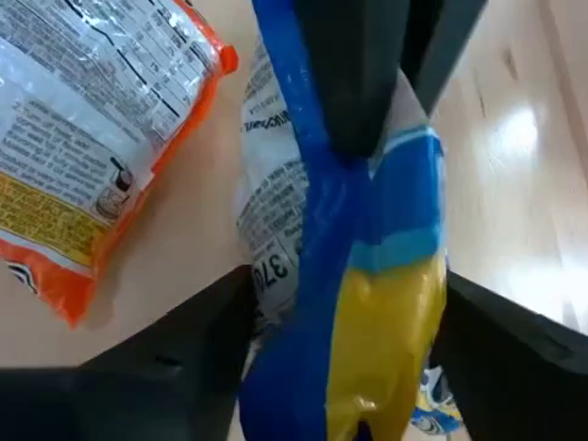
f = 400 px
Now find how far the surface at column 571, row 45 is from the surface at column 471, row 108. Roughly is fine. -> 4 inches.
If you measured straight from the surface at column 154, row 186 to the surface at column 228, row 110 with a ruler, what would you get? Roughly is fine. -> 2 inches.
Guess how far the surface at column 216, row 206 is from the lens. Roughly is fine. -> 6 inches.
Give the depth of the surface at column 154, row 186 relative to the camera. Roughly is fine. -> 6 inches.
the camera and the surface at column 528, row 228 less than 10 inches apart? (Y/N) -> Y.
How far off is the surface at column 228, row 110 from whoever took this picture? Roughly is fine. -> 7 inches.
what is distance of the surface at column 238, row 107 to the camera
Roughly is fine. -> 7 inches.
